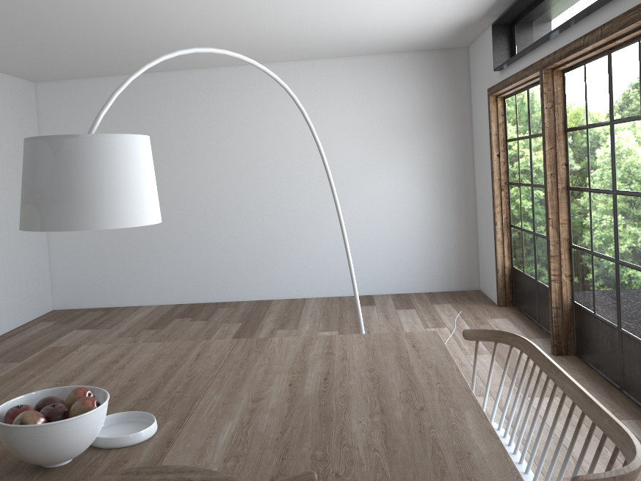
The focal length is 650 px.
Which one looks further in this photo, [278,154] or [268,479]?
[278,154]

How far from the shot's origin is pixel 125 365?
276 centimetres

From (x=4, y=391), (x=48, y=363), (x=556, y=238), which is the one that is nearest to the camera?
(x=4, y=391)

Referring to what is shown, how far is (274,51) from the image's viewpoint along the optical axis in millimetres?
6928

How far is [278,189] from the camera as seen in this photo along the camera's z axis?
7.77 metres

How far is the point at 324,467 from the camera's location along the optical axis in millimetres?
1731

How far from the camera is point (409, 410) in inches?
82.8

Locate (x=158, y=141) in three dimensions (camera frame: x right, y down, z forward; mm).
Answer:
(-1970, -1206, 7757)

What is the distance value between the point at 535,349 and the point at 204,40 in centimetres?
468

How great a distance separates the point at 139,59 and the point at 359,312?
15.7ft

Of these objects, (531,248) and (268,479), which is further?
(531,248)

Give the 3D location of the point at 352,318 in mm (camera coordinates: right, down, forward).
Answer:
(322, 792, 6712)

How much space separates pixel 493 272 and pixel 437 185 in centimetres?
126

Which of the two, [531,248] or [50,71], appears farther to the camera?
[50,71]

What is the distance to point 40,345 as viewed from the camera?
20.5 ft

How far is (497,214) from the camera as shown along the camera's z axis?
677cm

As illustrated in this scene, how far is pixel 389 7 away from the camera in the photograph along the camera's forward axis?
5372mm

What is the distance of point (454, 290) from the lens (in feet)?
25.7

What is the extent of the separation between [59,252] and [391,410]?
681 cm

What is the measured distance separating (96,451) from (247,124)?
6.15m

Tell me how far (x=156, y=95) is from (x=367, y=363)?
5.97m

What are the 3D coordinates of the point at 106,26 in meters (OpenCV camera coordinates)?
(-1.79, -1.79, 5.24)

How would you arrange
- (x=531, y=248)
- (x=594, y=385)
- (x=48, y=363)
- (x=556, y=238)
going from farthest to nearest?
(x=531, y=248) → (x=556, y=238) → (x=594, y=385) → (x=48, y=363)
